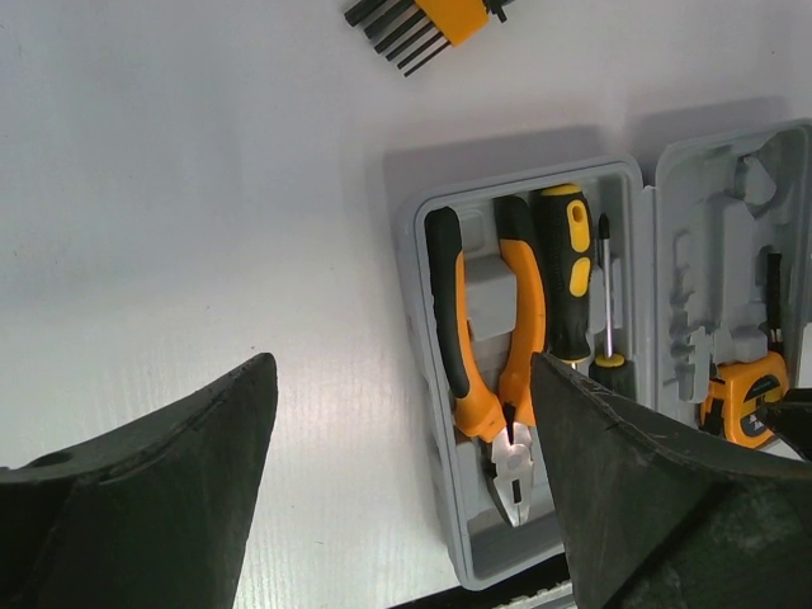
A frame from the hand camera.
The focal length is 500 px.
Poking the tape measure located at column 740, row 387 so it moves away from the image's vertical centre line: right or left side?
Left
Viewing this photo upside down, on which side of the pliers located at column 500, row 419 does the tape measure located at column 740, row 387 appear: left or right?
Left
